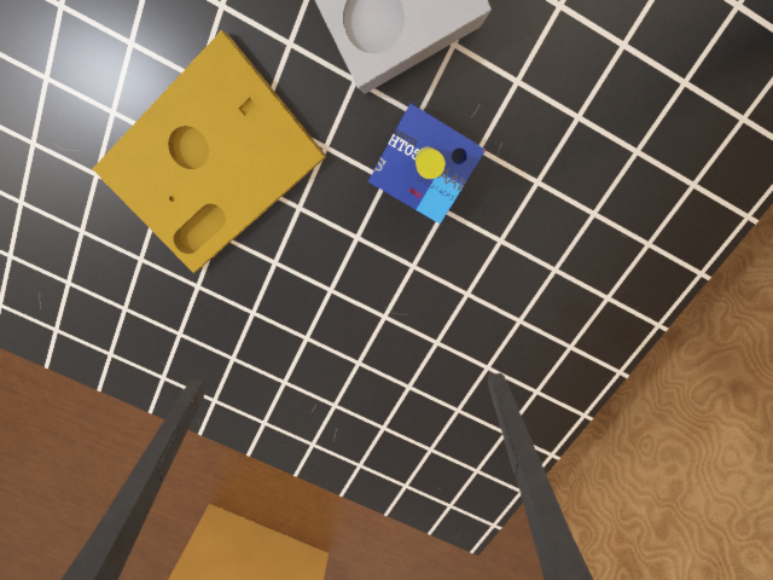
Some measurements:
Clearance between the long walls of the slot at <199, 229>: 2.3 centimeters
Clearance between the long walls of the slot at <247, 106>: 0.7 centimeters
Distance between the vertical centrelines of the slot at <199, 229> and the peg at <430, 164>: 20.1 centimeters
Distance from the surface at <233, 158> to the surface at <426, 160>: 17.0 centimeters
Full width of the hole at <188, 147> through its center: 3.3 centimeters
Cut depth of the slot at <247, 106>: 0.4 centimeters
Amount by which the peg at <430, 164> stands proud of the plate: 5.7 centimeters
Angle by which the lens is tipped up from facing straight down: 20 deg
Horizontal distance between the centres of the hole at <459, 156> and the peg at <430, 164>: 2.4 centimeters
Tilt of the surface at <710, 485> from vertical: 0 deg
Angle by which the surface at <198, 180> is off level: 0 deg
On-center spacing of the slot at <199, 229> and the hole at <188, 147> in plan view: 6.6 centimeters
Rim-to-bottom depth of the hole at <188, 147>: 0.8 centimeters
